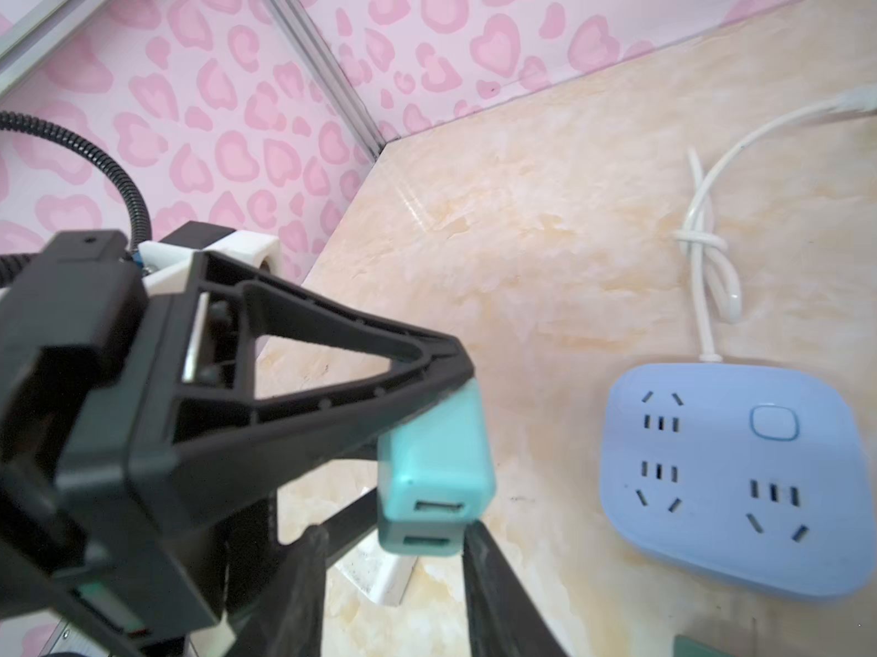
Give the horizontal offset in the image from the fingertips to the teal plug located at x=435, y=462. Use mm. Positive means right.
12
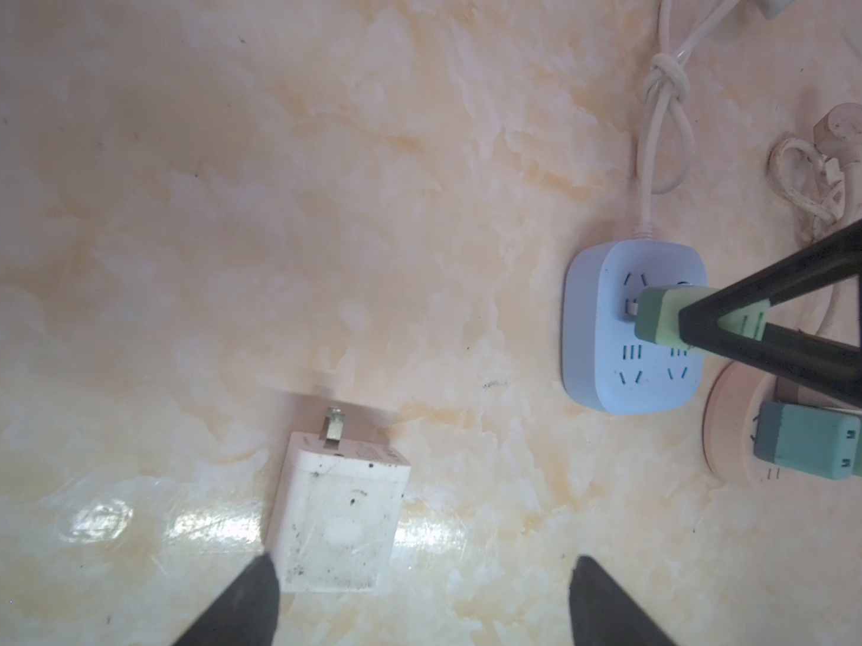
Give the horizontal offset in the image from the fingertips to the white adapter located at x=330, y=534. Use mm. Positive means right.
-36
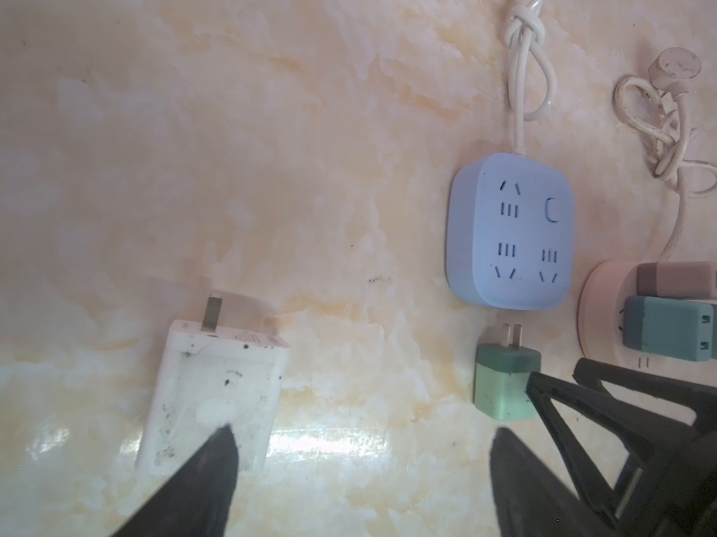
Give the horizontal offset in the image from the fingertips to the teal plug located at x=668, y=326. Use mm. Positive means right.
236
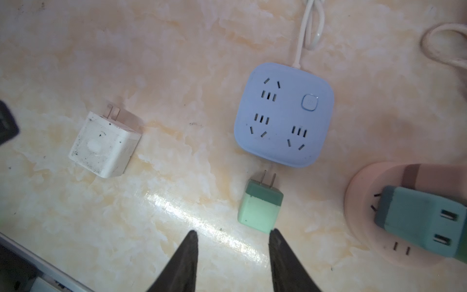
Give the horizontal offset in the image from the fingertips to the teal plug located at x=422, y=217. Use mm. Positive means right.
152
